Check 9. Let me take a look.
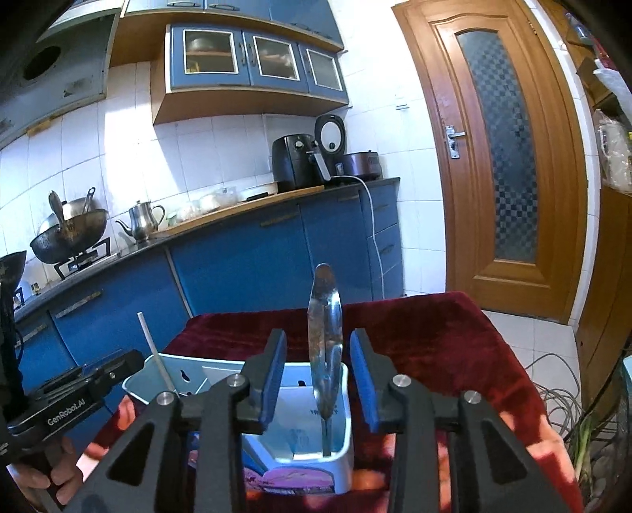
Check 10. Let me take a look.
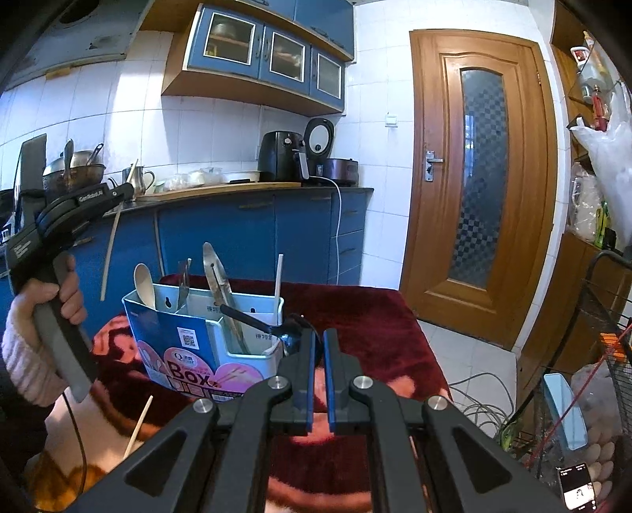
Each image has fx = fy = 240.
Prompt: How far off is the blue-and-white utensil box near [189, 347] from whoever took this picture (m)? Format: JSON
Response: {"value_m": 0.208}

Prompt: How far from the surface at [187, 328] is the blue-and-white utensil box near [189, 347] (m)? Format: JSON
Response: {"value_m": 0.025}

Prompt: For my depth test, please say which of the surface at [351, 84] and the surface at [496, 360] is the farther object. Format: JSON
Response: {"value": "surface at [351, 84]"}

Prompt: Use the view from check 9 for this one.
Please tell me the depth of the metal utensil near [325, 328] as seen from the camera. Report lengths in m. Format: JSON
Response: {"value_m": 0.139}

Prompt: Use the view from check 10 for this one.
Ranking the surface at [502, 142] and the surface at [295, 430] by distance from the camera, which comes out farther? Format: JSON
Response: {"value": "surface at [502, 142]"}

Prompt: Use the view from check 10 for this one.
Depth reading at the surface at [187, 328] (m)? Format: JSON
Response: {"value_m": 0.199}

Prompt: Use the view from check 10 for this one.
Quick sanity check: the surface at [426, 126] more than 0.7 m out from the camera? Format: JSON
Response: {"value": true}

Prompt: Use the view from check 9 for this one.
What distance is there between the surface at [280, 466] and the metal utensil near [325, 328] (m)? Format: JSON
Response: {"value_m": 0.103}

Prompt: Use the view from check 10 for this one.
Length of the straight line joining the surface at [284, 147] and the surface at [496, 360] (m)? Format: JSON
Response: {"value_m": 1.644}

